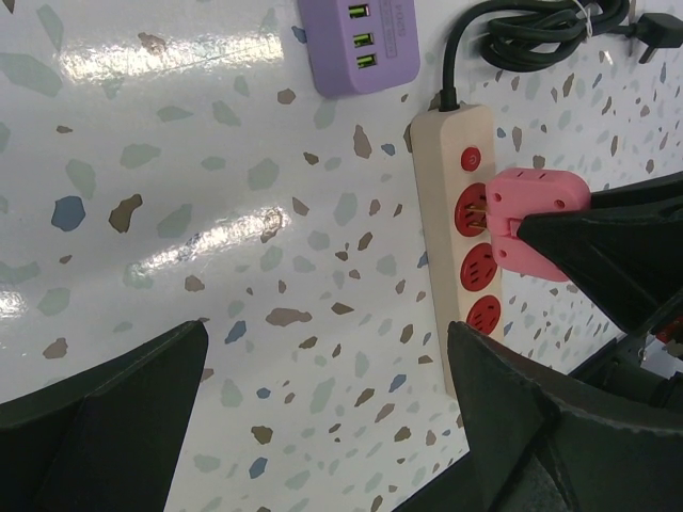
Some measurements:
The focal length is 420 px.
The gripper's remaining advance to be level with the purple power strip at x=347, y=66 is 120 mm.
The pink plug lies ahead of the gripper tips, along the gripper axis, by 103 mm.
Along the tool axis, the cream power strip at x=454, y=154 sits beyond the tool tip by 139 mm.
